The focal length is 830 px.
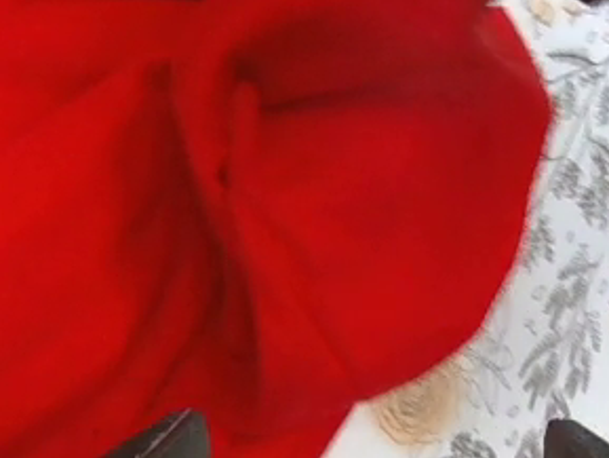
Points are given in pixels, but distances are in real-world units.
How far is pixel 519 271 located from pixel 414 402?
69 millimetres

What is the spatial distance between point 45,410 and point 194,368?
4.6 cm

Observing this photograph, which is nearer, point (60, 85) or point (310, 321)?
point (310, 321)

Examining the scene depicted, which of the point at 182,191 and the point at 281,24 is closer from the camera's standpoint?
the point at 281,24

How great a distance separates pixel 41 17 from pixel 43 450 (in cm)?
10.5

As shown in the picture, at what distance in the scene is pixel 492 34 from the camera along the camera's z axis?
0.686ft

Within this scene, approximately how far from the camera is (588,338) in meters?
0.327

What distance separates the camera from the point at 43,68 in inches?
8.35

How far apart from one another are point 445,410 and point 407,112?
13.2 cm

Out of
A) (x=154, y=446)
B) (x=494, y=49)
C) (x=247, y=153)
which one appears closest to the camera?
(x=154, y=446)

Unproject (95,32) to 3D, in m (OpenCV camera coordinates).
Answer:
(-0.052, -0.049, 0.221)

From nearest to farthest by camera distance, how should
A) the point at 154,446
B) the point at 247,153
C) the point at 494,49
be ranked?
the point at 154,446
the point at 247,153
the point at 494,49

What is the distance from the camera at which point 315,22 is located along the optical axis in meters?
0.183

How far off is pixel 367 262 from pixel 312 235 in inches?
0.63

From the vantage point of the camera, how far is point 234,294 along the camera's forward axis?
0.202 m

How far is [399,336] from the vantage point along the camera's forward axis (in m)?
0.200

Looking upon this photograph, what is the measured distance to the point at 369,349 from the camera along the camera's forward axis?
19.6cm

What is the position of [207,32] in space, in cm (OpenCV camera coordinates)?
(-2.0, -4.1, 18.5)

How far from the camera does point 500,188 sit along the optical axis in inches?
8.46

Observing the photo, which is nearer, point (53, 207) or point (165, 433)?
point (165, 433)

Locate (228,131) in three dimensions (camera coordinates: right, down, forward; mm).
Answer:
(-16, -20, 184)

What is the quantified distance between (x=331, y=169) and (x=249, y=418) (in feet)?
0.253

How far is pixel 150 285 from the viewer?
0.706ft
